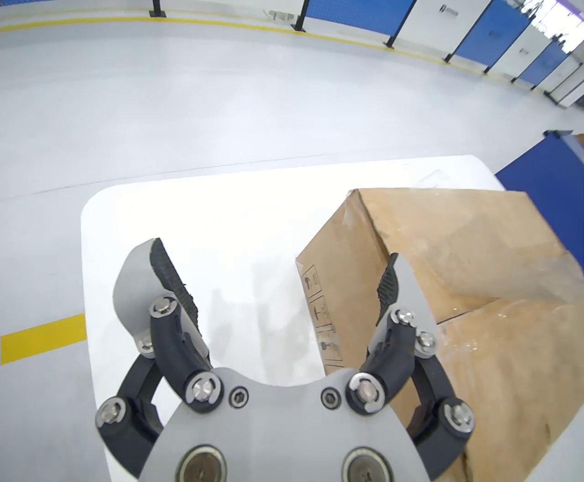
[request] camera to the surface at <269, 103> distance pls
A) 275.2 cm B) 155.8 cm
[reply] B)
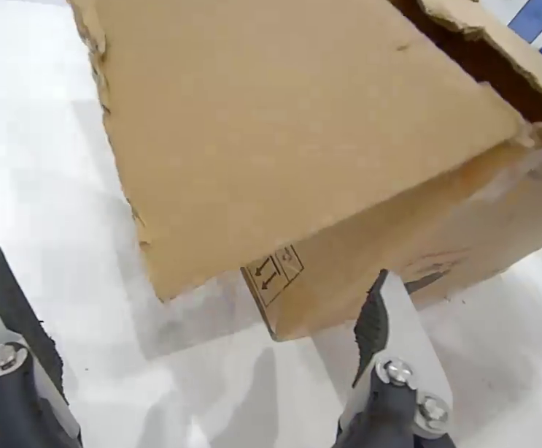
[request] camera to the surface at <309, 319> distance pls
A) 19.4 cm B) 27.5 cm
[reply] A)
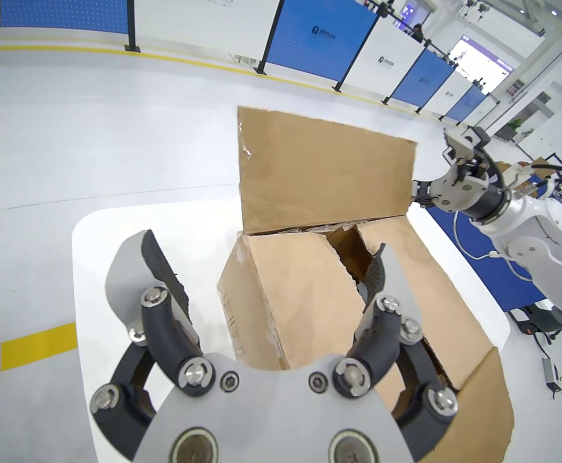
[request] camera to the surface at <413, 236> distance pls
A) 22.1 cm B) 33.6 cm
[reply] B)
